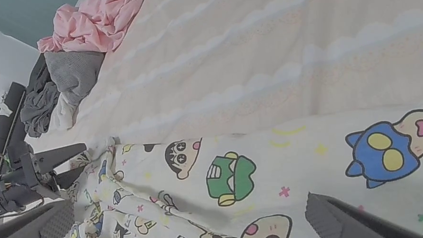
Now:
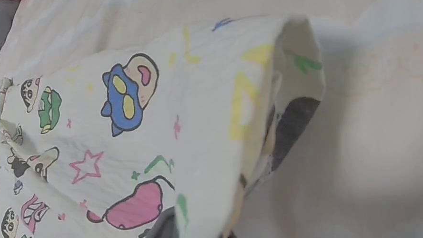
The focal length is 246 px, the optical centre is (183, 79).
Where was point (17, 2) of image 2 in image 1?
[103, 54]
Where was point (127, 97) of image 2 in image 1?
[391, 151]
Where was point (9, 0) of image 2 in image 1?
[94, 51]
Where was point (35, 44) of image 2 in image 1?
[159, 100]
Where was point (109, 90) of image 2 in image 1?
[357, 149]
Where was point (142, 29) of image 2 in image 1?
[372, 87]
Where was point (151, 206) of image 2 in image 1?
out of view
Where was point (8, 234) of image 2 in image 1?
out of view
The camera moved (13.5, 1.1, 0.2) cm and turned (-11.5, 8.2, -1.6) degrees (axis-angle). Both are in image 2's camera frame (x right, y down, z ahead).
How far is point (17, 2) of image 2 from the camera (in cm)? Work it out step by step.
In image 1: (103, 54)
Lens distortion: too large to triangulate
Depth: about 51.1 cm
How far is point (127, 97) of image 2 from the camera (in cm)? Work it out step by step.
In image 1: (391, 151)
Lens distortion: too large to triangulate
Depth: about 13.3 cm
